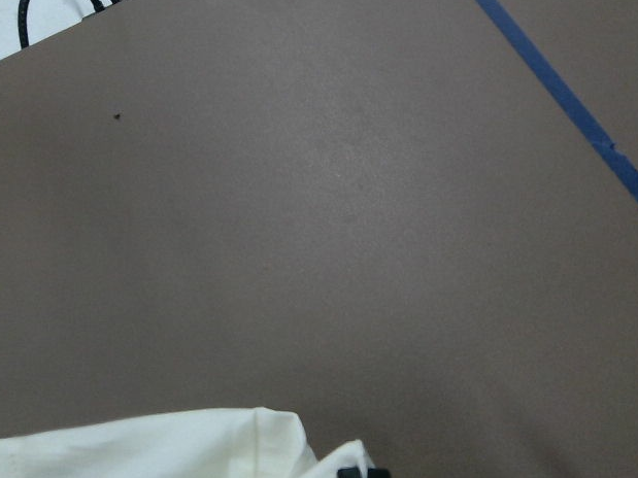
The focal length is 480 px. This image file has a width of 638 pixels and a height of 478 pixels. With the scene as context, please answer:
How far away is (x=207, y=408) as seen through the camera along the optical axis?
21.1 cm

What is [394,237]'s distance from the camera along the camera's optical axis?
227 mm

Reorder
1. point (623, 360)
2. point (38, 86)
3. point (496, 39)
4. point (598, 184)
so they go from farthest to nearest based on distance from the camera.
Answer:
point (38, 86)
point (496, 39)
point (598, 184)
point (623, 360)

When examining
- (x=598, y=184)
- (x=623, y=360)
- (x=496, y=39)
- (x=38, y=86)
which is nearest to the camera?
(x=623, y=360)

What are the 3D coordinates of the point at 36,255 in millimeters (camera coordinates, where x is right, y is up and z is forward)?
(-145, -9, 245)

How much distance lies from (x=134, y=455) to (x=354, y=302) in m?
0.117

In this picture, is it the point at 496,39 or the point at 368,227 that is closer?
the point at 368,227

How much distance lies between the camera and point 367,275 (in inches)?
8.77

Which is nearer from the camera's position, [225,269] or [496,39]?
[225,269]

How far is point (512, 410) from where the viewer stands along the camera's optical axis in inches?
7.74

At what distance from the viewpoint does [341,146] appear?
0.247 metres

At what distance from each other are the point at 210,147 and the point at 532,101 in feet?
0.555

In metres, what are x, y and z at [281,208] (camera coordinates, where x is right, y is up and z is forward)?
(-0.019, 0.015, 0.239)

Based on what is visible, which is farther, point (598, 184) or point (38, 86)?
point (38, 86)

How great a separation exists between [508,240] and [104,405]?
20.0cm

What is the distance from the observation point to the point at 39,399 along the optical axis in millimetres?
220

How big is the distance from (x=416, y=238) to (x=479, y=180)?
0.142 ft

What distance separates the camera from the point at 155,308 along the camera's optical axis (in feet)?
0.751

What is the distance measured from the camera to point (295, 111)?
0.257 metres

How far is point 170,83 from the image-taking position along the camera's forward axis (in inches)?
10.73

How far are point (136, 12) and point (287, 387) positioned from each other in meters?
0.242

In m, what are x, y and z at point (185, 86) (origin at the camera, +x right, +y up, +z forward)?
(-0.076, 0.087, 0.271)

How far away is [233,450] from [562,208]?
0.185 metres
